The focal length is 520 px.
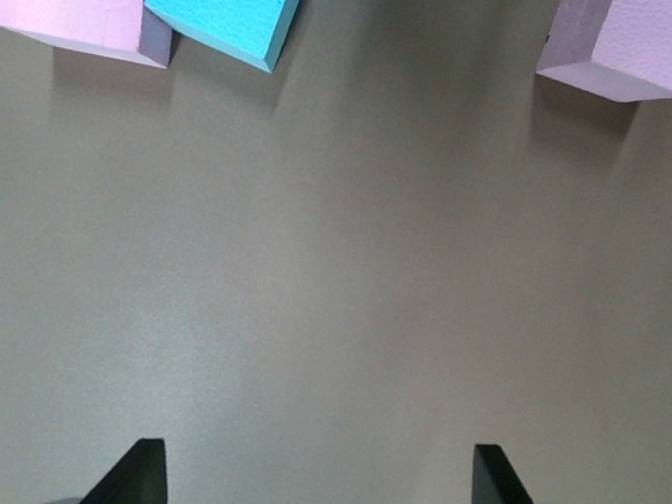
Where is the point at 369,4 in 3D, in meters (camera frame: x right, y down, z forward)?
(0.019, -0.142, 0.304)

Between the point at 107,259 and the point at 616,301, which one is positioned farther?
the point at 616,301

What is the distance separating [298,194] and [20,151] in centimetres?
16.4

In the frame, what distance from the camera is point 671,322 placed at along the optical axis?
35.6 cm

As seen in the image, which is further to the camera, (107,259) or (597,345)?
(597,345)

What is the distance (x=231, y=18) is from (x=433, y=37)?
12.4cm

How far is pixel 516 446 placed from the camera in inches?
14.64

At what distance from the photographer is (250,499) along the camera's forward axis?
1.216 ft

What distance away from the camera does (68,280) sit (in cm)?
33.1

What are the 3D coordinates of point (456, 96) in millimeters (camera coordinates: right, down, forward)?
(73, -94, 317)

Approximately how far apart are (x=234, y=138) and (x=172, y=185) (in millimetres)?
47

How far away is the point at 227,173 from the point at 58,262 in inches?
4.69

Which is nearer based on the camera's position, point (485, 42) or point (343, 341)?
point (485, 42)

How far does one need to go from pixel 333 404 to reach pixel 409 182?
159 millimetres

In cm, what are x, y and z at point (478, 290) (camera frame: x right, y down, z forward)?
(9.5, 2.6, 34.5)

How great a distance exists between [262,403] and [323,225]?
130 mm

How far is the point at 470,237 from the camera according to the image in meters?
0.34

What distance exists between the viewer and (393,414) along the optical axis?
1.185 feet

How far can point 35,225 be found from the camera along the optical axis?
0.32 meters

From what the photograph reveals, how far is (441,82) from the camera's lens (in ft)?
1.03

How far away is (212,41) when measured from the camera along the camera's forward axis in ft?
0.88
